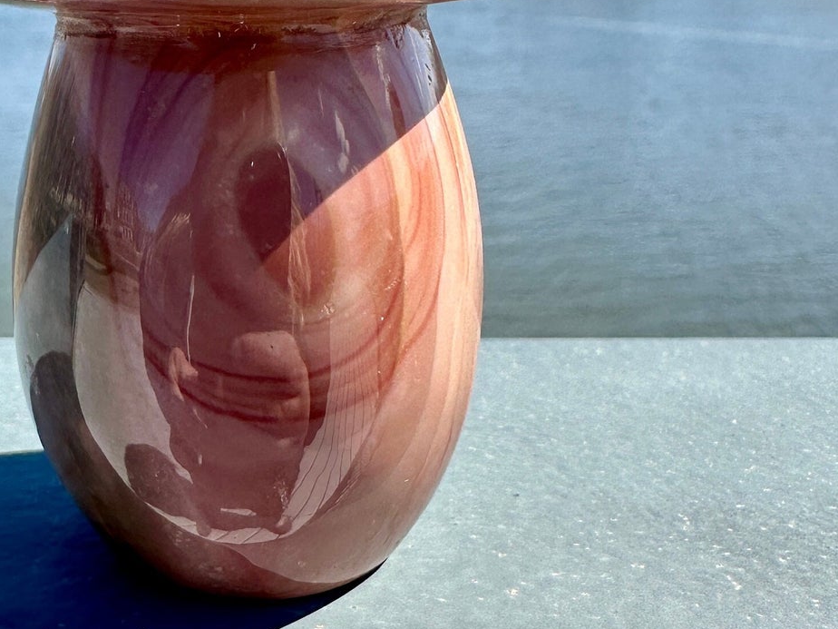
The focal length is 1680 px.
Query: Need depth of the carved stone mushroom from the camera.
Result: 15.6 cm.
Query: From the camera, how far is the mushroom stem?
Result: 15.6 cm.
Query: what depth is pixel (308, 587) at
Result: 17.2 cm.
Query: Please tell me the depth of pixel (166, 368) as seen from the camera.
Result: 15.8 cm.
Query: What depth would a depth sensor at the camera report for pixel (98, 59)?
Result: 16.3 cm.
Query: Check whether the distance from the camera to pixel (102, 365) is below 10 cm. (Y/N)
Result: N.
